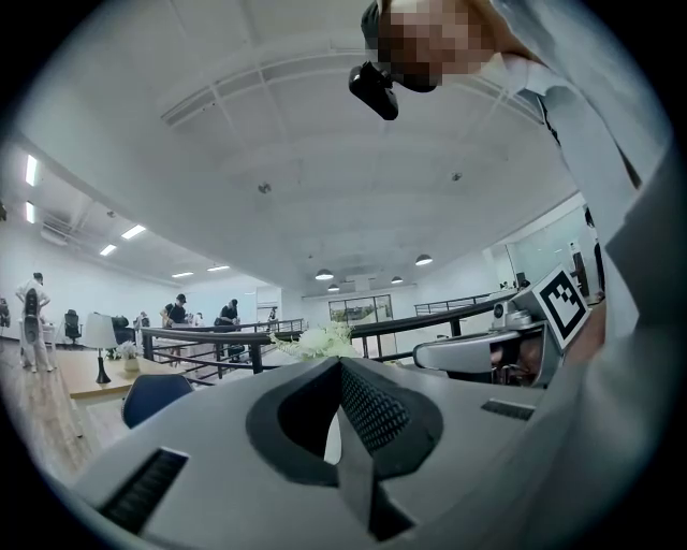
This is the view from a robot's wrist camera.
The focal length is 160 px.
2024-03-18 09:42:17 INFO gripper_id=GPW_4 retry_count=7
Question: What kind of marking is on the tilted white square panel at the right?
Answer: A black and white blocky square marker

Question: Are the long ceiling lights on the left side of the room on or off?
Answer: Switched on

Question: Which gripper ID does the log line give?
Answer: GPW_4

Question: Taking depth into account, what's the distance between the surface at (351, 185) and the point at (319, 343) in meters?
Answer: 3.51 metres

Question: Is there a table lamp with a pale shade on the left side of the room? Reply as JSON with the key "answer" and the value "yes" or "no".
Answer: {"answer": "yes"}

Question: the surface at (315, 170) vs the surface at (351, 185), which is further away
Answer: the surface at (351, 185)

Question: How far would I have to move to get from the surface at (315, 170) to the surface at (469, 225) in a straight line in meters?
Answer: 4.34 metres

